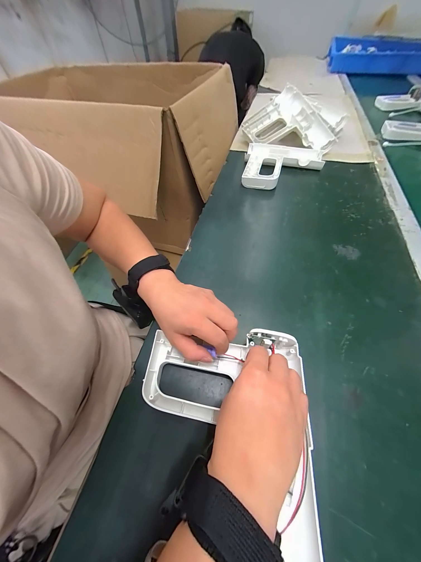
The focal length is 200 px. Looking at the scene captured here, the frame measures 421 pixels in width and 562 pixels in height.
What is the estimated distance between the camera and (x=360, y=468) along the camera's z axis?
20.4 centimetres

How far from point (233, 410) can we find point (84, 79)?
3.935ft

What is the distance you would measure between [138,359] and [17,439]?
135mm

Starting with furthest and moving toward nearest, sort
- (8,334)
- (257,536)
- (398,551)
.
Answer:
(398,551) > (8,334) > (257,536)

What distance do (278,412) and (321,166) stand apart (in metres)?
0.607

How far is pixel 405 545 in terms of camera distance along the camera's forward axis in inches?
6.92

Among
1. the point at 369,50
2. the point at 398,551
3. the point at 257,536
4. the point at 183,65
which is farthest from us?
the point at 369,50

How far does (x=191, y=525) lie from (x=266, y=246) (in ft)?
1.162

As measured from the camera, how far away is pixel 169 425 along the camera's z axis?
0.757 feet

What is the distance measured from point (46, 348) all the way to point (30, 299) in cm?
4.1

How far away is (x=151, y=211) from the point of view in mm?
456

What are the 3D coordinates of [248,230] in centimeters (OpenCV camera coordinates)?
(7.9, -10.6, 40.9)

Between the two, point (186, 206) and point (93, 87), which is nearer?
point (186, 206)

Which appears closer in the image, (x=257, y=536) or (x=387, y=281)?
(x=257, y=536)

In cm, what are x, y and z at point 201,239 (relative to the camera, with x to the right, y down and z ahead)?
(-1.8, -8.2, 38.7)

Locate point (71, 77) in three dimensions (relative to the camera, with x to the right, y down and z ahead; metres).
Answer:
(-0.539, -0.791, 0.759)

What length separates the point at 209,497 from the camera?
11.9 cm

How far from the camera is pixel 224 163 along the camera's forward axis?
56.7 centimetres

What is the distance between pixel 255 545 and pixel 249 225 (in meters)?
0.413

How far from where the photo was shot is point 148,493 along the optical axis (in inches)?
7.74

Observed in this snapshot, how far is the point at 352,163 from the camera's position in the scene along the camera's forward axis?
0.556m

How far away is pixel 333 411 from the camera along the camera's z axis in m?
0.231
